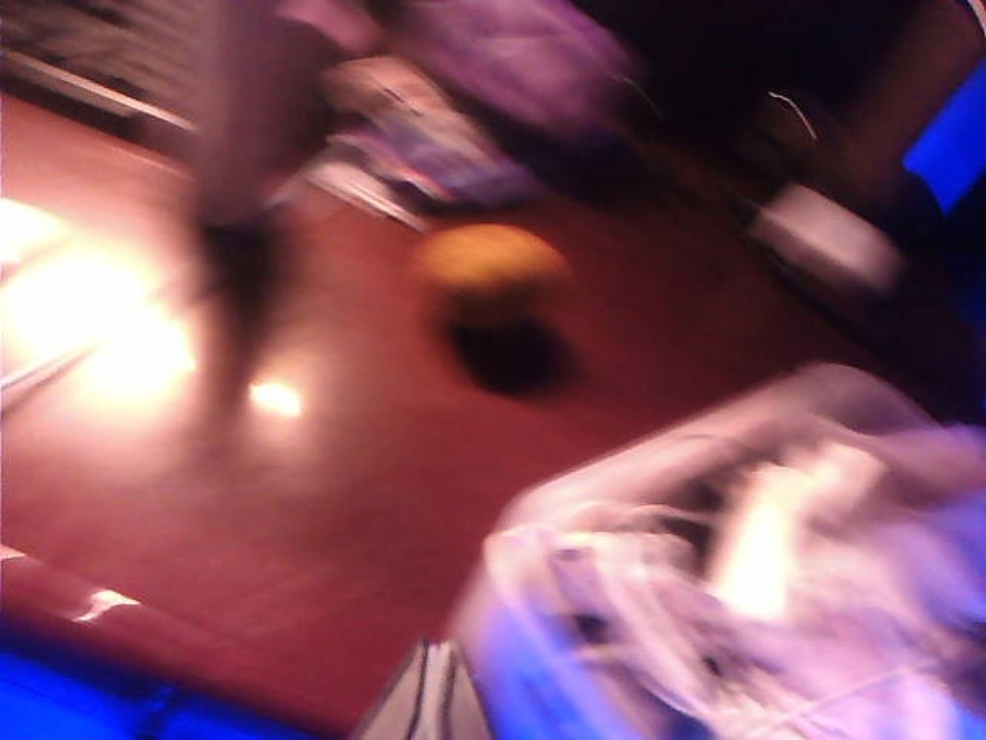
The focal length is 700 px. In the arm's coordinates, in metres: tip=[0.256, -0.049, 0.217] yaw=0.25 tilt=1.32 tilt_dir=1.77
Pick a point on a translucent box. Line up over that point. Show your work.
Translucent box: pixel (740, 572)
Going straight down, the gripper lands: below the picture
Gap right in the picture ≈ 0.130 m
Gap up in the picture ≈ 0.101 m
Picture right, in the arm's axes = (cos(yaw), sin(yaw)) = (cos(0.25), sin(0.25)) = (0.969, 0.247)
Picture up, in the arm's axes = (-sin(yaw), cos(yaw)) = (-0.247, 0.969)
Move = gap right × picture right + gap up × picture up = 0.130 × (0.969, 0.247) + 0.101 × (-0.247, 0.969) = (0.101, 0.130) m
Target = tip + move = (0.256, -0.049) + (0.101, 0.130) = (0.357, 0.081) m
Length of the move = √(0.101² + 0.130²) = 0.165 m
Lined up to begin with (within 0.02 m)? 0.165 ≥ 0.02, so no
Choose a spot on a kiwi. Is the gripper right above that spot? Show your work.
Kiwi: pixel (490, 259)
Going straight down, the gripper lands: below the picture
Gap right in the picture ≈ 0.024 m
Gap up in the picture ≈ 0.268 m
Picture right, in the arm's axes = (cos(yaw), sin(yaw)) = (cos(0.25), sin(0.25)) = (0.969, 0.247)
Picture up, in the arm's axes = (-sin(yaw), cos(yaw)) = (-0.247, 0.969)
Move = gap right × picture right + gap up × picture up = 0.024 × (0.969, 0.247) + 0.268 × (-0.247, 0.969) = (-0.043, 0.266) m
Target = tip + move = (0.256, -0.049) + (-0.043, 0.266) = (0.213, 0.217) m
Length of the move = √((-0.043)² + 0.266²) = 0.269 m
Lined up (within 0.02 m)? 0.269 ≥ 0.02, so no
